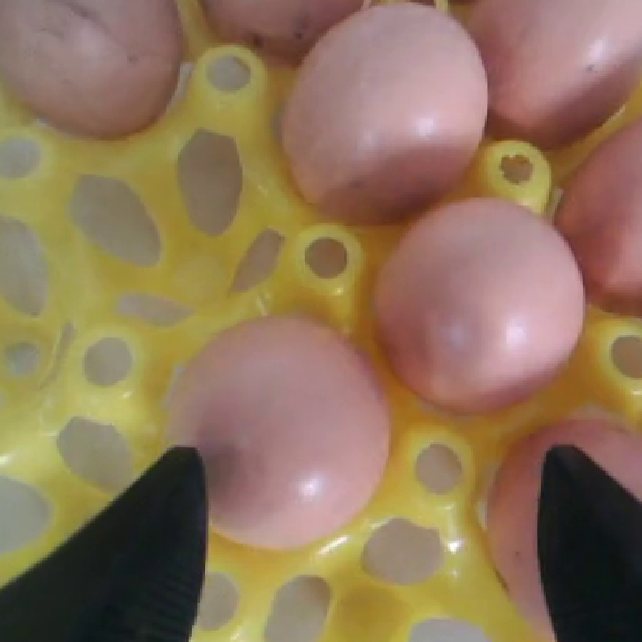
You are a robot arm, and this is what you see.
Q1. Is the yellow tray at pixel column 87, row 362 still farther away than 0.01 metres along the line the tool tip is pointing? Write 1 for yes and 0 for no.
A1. 1

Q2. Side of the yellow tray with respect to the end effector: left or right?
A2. left

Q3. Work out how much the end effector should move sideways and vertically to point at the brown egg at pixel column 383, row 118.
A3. right by 0.001 metres / up by 0.052 metres

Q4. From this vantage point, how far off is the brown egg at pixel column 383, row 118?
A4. 0.148 metres

